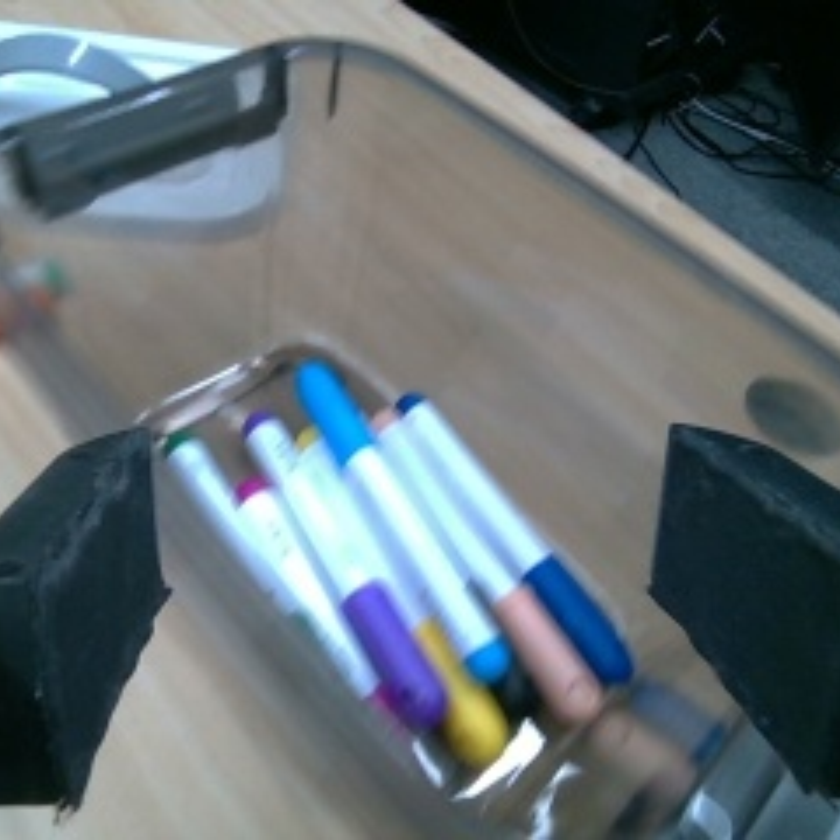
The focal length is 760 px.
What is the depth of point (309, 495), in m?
0.278
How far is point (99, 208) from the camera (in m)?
0.241
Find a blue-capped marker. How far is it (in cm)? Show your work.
Position in the image: (428, 568)
Opposite edges: (301, 364), (499, 682)
Span in pixels = √((499 − 301)² + (682 − 364)²) = 375 px
Actual span ≈ 13.8 cm
Distance = focal length × actual span / span in pixels = 760 × 13.8 / 375 = 28.0 cm
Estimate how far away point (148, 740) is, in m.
0.242
